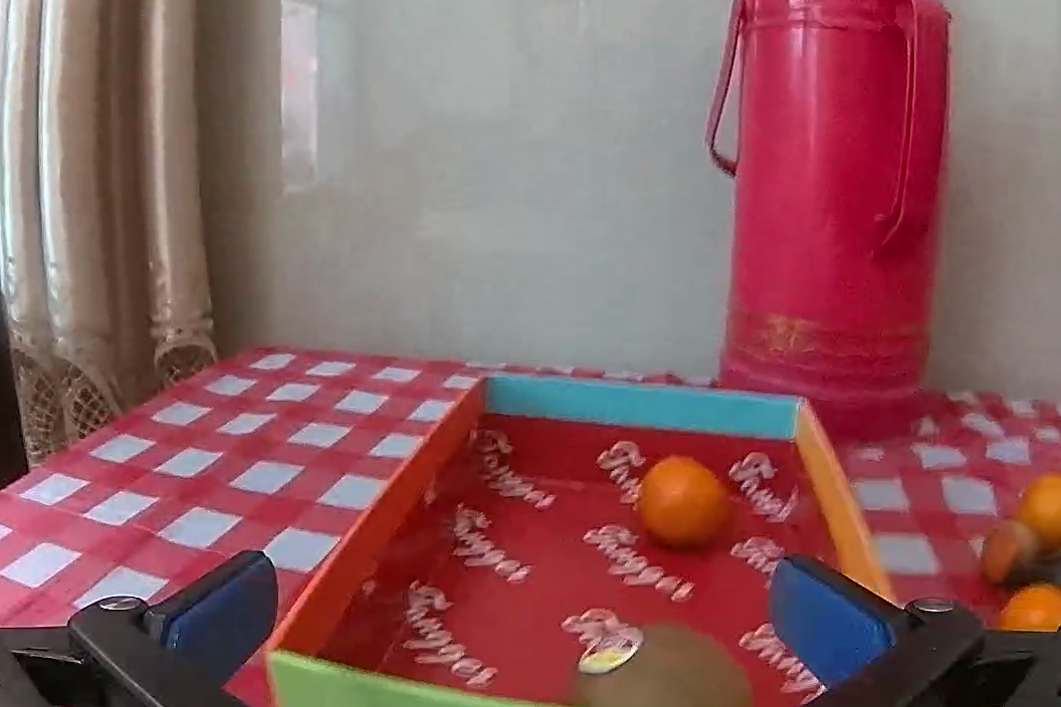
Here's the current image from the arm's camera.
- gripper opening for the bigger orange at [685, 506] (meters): 0.04
